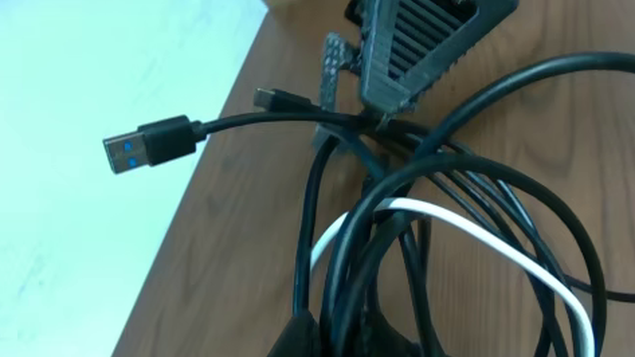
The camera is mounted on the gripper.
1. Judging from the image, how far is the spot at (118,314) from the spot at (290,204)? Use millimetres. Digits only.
279
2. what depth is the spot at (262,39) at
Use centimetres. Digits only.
94.3
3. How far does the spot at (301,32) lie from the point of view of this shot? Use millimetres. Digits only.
873
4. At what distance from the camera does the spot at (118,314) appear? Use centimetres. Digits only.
60.4
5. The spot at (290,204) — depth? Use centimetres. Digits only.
58.6
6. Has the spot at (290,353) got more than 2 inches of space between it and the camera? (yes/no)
yes
